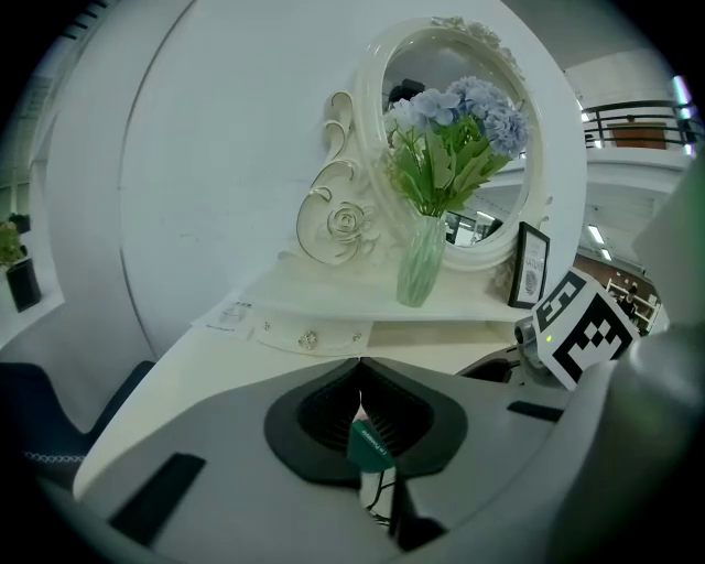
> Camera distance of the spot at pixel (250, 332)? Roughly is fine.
About 24 cm
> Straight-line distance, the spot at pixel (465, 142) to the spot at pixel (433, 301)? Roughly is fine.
About 23 cm
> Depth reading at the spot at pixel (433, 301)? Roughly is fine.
About 27 cm
